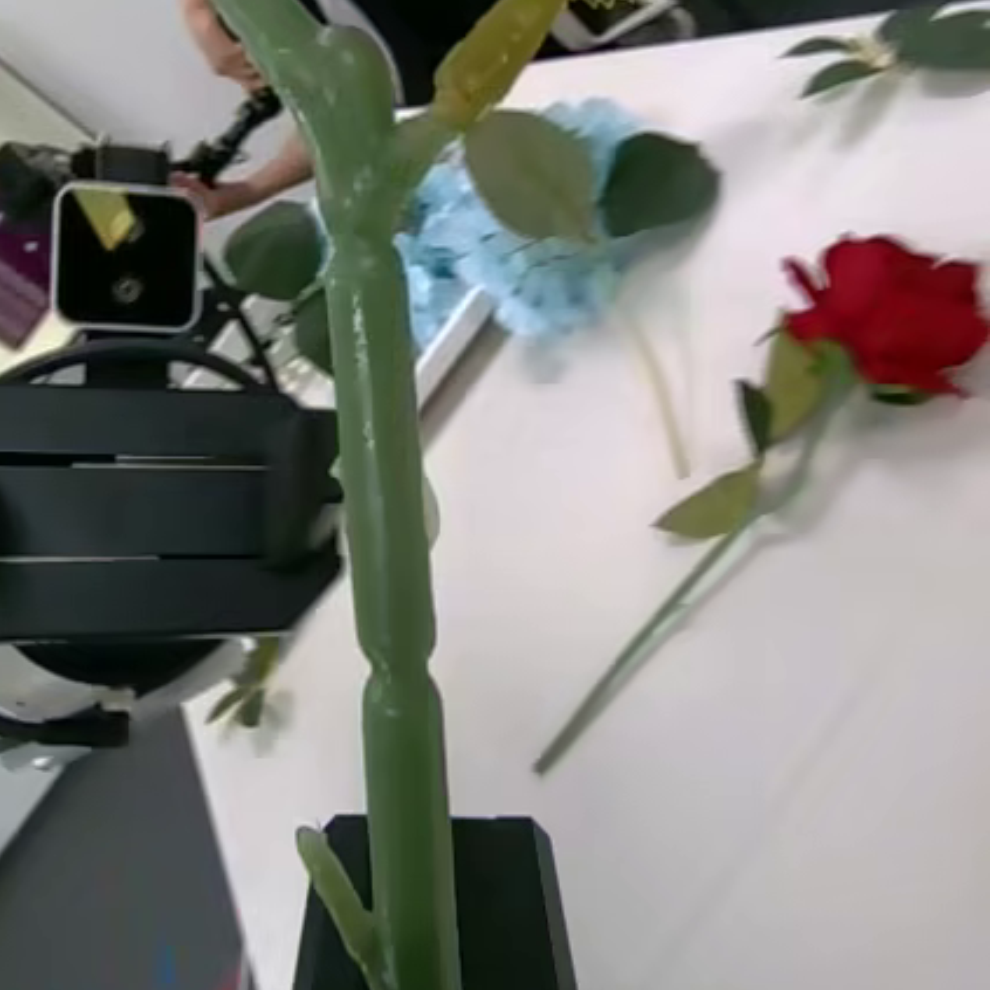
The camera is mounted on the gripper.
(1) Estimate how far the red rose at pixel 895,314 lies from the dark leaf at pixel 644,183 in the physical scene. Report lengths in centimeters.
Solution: approx 28.8 cm
